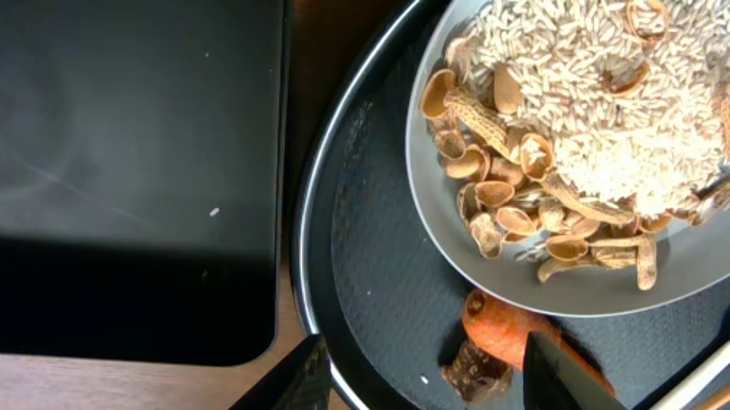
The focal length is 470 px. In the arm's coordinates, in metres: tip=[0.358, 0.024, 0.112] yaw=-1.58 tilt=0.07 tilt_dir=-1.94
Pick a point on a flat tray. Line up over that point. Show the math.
Flat tray: at (112, 133)
Where the gripper would land: (414, 162)
Gap right in the picture ≈ -0.123 m
Gap up in the picture ≈ 0.007 m
Picture right, in the arm's axes = (cos(yaw), sin(yaw)) = (cos(-1.58), sin(-1.58)) = (-0.009, -1.000)
Picture up, in the arm's axes = (-sin(yaw), cos(yaw)) = (1.000, -0.009)
Move = gap right × picture right + gap up × picture up = -0.123 × (-0.009, -1.000) + 0.007 × (1.000, -0.009) = (0.008, 0.123) m
Target = tip + move = (0.358, 0.024) + (0.008, 0.123) = (0.366, 0.147) m
Length of the move = √(0.008² + 0.123²) = 0.123 m
Already lined up (within 0.02 m)? 0.123 ≥ 0.02, so no
